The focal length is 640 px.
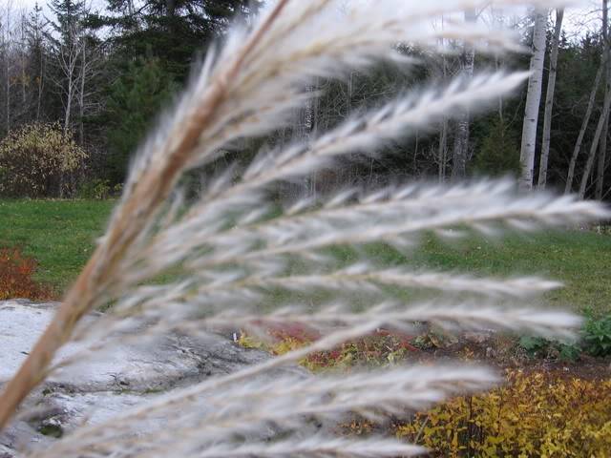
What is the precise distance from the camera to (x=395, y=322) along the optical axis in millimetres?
603

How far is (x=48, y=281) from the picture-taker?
28.2ft

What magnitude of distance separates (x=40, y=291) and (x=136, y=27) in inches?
660

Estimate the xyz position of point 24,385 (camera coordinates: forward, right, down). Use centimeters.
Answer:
(57, -25, 14)

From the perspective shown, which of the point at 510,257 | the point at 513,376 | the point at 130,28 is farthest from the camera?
the point at 130,28

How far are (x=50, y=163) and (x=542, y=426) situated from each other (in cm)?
1813

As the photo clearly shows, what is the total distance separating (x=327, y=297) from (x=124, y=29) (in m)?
19.2

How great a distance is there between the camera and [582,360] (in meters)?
5.87

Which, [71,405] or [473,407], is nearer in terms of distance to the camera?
[71,405]

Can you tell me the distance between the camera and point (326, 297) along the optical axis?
23.1 ft

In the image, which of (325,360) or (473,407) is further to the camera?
(325,360)

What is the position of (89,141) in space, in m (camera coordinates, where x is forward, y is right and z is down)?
(25.00, -8.39, -3.39)

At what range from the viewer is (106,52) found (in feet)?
89.4

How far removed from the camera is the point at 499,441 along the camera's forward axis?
3361 mm

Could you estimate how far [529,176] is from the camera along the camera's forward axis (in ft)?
46.6

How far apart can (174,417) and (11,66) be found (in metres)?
32.2

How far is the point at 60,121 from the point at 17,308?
25398 mm

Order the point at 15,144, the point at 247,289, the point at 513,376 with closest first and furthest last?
the point at 247,289 < the point at 513,376 < the point at 15,144

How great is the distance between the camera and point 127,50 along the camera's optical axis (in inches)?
851

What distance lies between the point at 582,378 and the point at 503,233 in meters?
5.25

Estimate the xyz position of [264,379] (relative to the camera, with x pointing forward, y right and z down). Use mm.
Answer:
(713, -45, 166)

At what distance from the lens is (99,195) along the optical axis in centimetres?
1816

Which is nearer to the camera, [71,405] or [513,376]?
[71,405]
